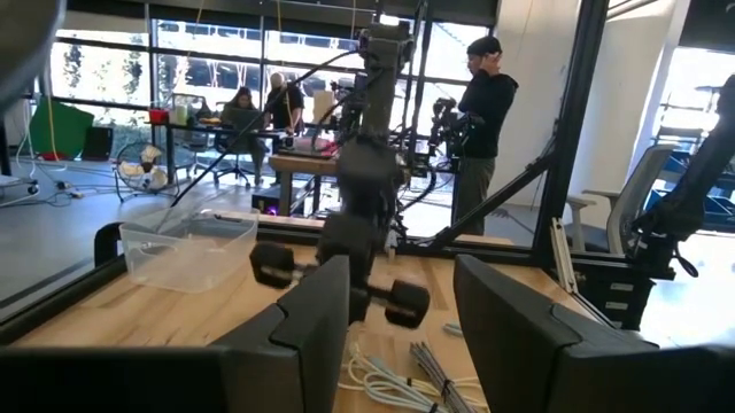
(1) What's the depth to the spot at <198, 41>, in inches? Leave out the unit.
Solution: 149.0
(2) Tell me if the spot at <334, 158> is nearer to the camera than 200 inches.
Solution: yes
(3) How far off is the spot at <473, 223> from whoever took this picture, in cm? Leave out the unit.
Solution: 73.5
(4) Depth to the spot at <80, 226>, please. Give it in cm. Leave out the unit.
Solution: 295.6
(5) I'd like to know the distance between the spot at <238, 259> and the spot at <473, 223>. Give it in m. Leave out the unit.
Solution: 0.442
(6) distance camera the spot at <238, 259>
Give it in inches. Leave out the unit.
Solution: 23.6
